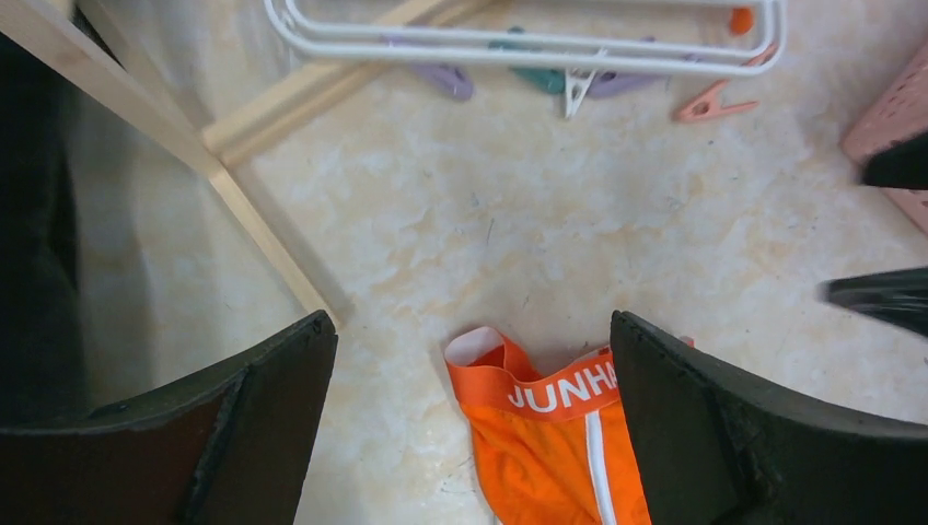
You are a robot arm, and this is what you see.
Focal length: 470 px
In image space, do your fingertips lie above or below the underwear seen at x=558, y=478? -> The fingertips appear above the underwear seen at x=558, y=478 in the picture.
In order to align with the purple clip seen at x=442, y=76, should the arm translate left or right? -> That's left.
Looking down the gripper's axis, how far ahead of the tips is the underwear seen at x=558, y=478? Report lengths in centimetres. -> About 0.8 centimetres, forward only.
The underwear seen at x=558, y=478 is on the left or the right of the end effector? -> Confirmed: right.
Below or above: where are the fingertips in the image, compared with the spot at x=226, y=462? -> In the image, the fingertips are above the spot at x=226, y=462.
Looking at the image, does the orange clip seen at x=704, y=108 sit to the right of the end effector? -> Yes.
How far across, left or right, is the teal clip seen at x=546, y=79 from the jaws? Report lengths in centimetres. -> Approximately 5.4 centimetres right.
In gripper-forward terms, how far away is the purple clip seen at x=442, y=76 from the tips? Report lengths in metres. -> 0.229 metres forward.
